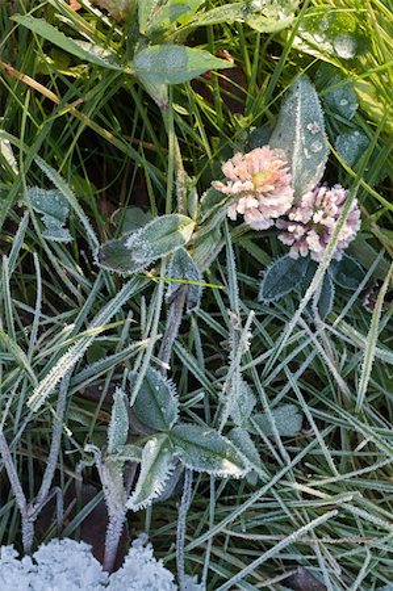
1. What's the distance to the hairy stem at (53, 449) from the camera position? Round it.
approximately 38 cm
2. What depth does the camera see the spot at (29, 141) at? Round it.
approximately 39 cm
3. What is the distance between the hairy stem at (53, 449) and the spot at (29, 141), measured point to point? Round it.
approximately 9 cm
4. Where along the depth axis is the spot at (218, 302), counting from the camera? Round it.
approximately 39 cm
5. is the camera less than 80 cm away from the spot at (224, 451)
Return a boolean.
true
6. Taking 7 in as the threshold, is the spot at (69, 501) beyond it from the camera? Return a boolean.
true
